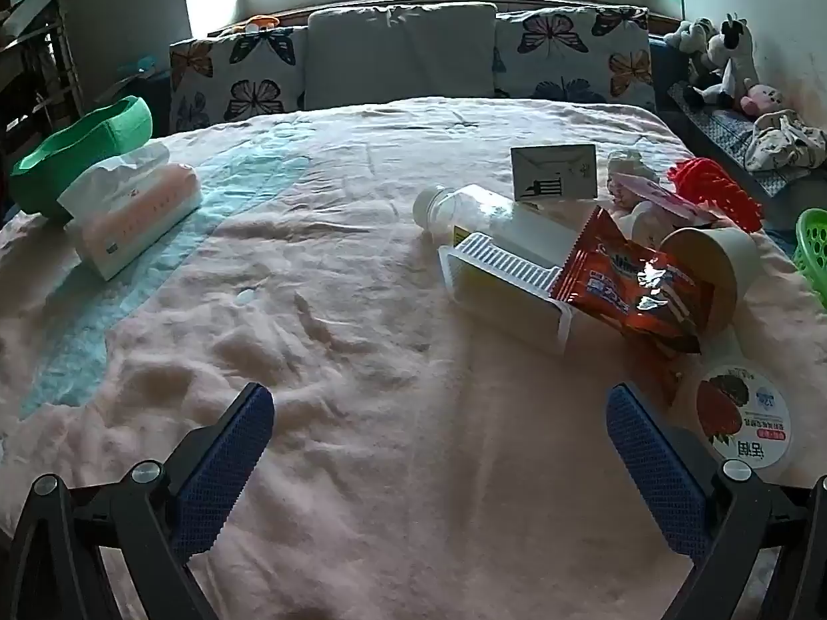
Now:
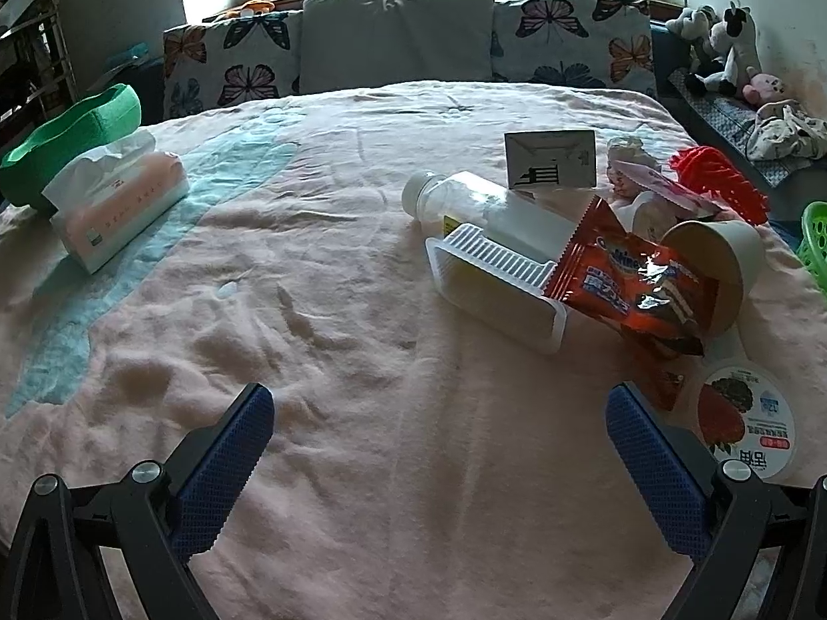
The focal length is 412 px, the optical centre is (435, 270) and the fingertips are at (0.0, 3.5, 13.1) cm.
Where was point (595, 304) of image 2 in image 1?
[598, 305]
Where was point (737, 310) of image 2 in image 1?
[731, 311]
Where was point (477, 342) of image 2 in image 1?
[488, 344]
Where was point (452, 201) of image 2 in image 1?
[461, 212]
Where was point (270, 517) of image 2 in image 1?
[293, 512]
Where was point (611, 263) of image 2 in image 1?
[612, 268]
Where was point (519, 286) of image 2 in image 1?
[527, 289]
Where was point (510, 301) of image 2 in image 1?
[519, 305]
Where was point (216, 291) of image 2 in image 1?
[234, 299]
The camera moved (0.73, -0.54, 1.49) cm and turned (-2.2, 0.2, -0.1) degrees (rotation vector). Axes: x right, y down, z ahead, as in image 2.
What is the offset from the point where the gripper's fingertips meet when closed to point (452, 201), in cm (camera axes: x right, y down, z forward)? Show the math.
Same point in image 1: (461, 212)
Lens distortion: small
Corrected for the turn = (461, 212) rotated by (2.2, -0.2, 0.1) degrees = (460, 196)
Disparity in x = 460 − 452 = 8 px, too small to triangulate
Estimated depth ≈ 28.9 cm
Right of the camera = (x − centre x) × depth ÷ focal length = (452 − 435) × 28.9 ÷ 412 = 1.2 cm
Down from the camera = (y − centre y) × depth ÷ focal length = (201 − 270) × 28.9 ÷ 412 = -4.8 cm
Offset = (right, down, depth) − fingertips = (1.2, -4.8, 28.9) − (0.0, 3.5, 13.1) = (1.2, -8.3, 15.8) cm
Is that point where the fingertips would close? no
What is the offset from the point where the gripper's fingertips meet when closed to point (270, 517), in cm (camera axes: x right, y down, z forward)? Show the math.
Same point in image 1: (293, 512)
Lens distortion: too large to triangulate
Estimated depth ≈ 16.3 cm
Right of the camera ≈ -8.1 cm
Down from the camera ≈ 12.1 cm
Offset = (right, down, depth) − fingertips = (-8.1, 12.1, 16.3) − (0.0, 3.5, 13.1) = (-8.1, 8.6, 3.2) cm
Is that point where the fingertips would close? no
